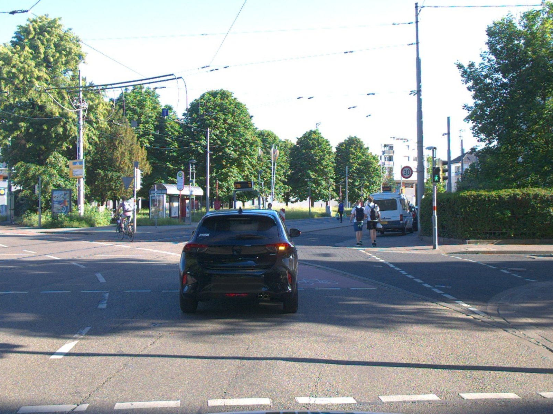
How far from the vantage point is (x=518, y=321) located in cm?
748

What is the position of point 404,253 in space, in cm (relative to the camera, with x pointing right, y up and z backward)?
(428, -147, -1863)

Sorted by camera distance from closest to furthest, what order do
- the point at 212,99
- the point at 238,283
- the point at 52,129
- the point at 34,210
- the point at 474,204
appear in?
the point at 238,283 → the point at 474,204 → the point at 52,129 → the point at 34,210 → the point at 212,99

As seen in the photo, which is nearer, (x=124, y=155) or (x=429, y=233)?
(x=429, y=233)

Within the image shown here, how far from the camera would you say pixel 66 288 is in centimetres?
1008

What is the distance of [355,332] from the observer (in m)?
6.75

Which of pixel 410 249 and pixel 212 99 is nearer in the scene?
pixel 410 249

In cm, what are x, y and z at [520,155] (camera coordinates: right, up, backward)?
(1192, 239, -2715)

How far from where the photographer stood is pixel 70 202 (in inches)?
1566

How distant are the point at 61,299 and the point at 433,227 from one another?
17.8 m

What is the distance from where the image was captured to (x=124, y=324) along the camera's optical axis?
7154mm

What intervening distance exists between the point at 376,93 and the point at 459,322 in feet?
63.1

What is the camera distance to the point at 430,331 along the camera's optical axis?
6.87 m

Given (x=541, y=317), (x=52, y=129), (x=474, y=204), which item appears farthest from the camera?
(x=52, y=129)

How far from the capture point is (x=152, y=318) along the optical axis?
24.8 ft

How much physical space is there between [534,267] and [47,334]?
11605 millimetres

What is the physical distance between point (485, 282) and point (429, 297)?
261 centimetres

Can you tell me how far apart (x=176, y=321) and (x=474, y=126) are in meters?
21.3

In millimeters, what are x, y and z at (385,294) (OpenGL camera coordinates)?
(1874, -1445, -9603)

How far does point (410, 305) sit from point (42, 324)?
524 cm

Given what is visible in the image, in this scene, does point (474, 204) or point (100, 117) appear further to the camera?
point (100, 117)

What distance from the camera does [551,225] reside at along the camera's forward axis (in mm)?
21488

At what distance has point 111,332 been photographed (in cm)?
674
